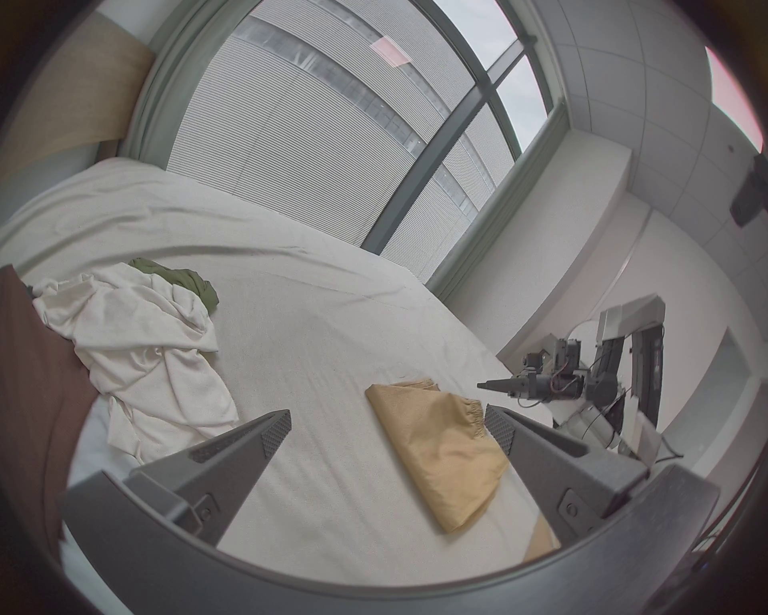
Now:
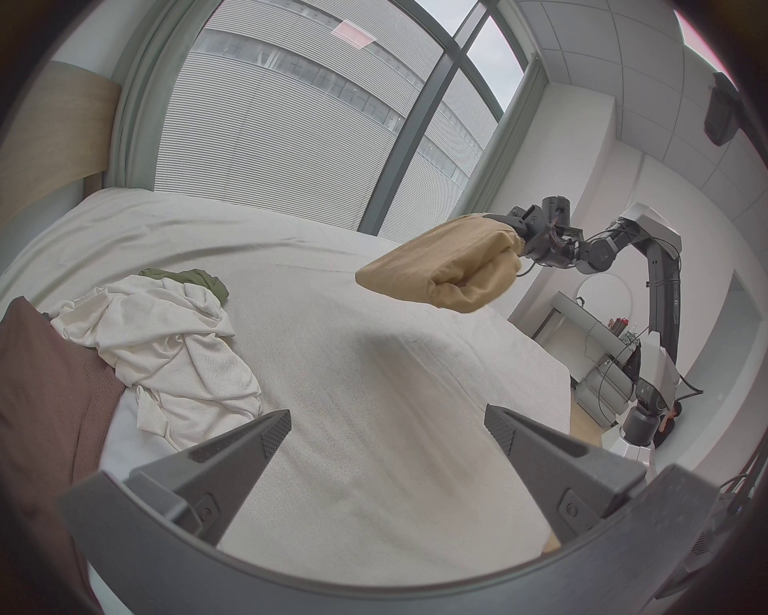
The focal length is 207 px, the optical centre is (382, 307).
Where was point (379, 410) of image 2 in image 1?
[359, 450]
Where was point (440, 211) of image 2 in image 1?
[444, 239]
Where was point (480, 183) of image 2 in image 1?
[488, 217]
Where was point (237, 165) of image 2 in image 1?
[253, 160]
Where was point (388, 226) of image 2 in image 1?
[392, 246]
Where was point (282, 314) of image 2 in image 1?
[271, 331]
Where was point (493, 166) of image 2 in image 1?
[503, 203]
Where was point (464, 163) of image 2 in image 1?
[476, 195]
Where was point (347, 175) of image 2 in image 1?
[359, 190]
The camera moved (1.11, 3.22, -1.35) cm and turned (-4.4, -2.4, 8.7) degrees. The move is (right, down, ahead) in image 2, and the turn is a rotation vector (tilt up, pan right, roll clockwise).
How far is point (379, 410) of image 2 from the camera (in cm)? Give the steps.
In image 1: (359, 450)
Lens distortion: too large to triangulate
Depth by eye: about 28.0 cm
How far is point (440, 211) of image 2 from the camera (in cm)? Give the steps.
In image 1: (444, 239)
Lens distortion: too large to triangulate
Depth by eye: about 169.3 cm
